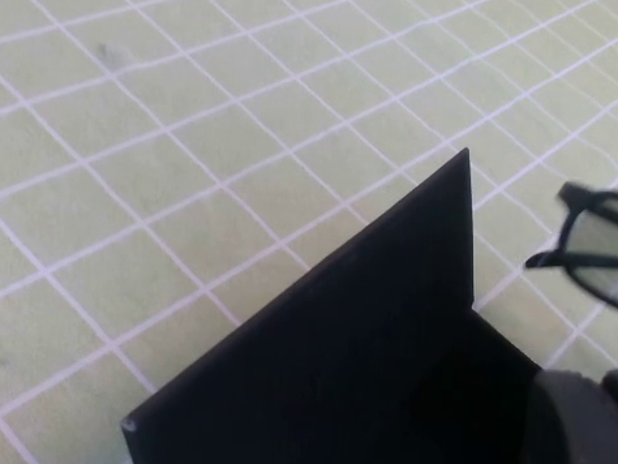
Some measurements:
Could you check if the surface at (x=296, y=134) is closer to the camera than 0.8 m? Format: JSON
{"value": true}
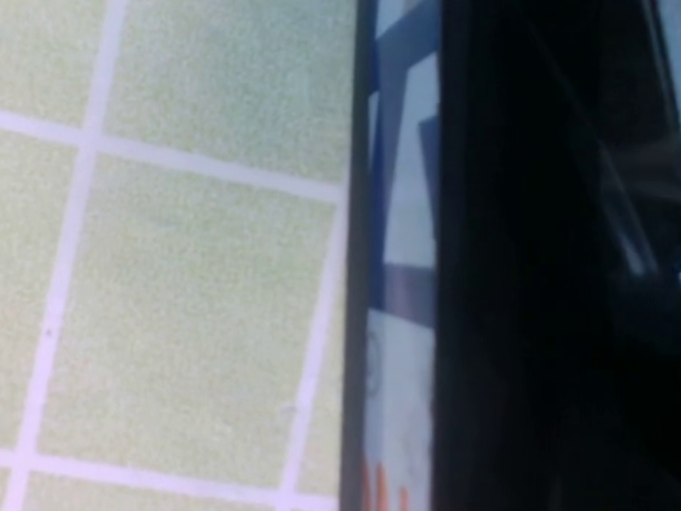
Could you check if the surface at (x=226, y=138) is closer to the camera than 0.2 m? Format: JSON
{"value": true}
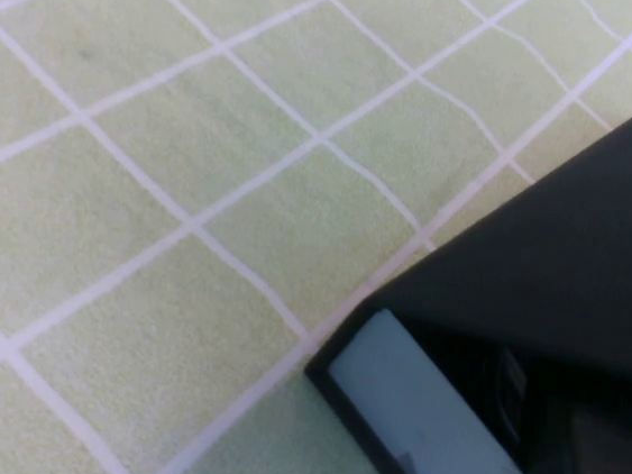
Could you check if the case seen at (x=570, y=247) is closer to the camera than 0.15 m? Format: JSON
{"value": true}
